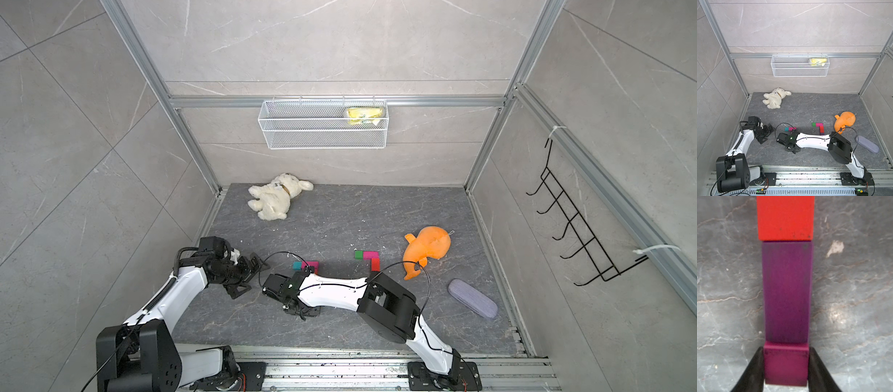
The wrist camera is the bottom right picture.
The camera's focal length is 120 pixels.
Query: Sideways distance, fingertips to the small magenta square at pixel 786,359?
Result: Something like 0.002 metres to the left.
